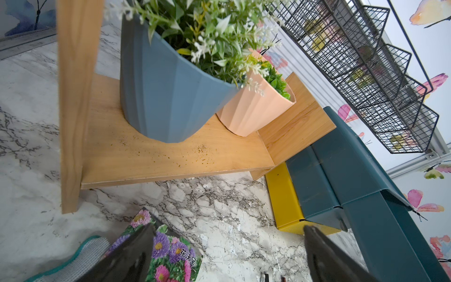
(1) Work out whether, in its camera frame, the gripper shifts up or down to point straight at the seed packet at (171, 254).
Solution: down
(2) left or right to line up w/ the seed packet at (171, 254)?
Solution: left
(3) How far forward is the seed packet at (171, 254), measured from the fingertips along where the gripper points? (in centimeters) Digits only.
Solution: 6.0
